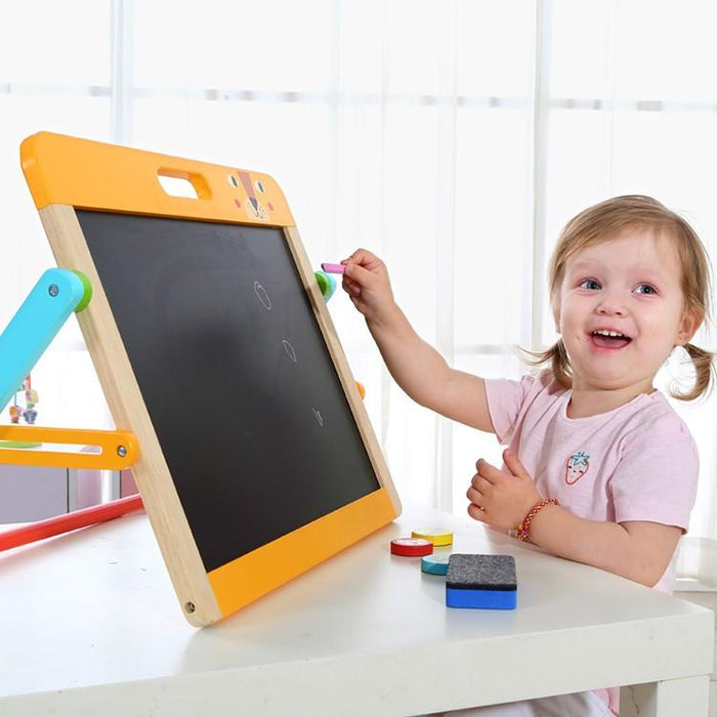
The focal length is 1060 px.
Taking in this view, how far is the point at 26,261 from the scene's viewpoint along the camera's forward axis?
8.65ft

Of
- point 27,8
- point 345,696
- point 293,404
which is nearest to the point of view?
point 345,696

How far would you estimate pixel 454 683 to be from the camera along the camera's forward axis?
0.65m

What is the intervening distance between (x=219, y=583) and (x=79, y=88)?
224cm

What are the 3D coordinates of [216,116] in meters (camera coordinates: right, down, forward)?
(-0.36, -0.62, 2.72)

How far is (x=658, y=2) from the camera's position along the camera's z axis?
2881 millimetres

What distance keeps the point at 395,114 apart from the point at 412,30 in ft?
0.72

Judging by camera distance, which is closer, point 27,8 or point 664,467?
point 664,467

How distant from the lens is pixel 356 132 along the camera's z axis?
2.76 metres

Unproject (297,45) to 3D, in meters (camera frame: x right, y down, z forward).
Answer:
(-0.16, -0.81, 2.74)

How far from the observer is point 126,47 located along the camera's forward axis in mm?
2688

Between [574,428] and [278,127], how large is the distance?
70.9 inches

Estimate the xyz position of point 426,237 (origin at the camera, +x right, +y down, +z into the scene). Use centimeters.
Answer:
(18, -32, 282)

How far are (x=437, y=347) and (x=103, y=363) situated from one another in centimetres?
217

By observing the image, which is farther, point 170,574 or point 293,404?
point 293,404

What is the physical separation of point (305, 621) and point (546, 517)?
0.31 metres

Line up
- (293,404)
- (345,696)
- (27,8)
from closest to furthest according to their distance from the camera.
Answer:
(345,696), (293,404), (27,8)

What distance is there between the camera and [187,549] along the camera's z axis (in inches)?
26.4

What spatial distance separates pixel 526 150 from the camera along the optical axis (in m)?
2.86

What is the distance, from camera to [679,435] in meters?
1.04

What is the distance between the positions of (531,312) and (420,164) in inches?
19.6

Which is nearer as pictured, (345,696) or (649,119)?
(345,696)

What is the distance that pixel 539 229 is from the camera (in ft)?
9.40
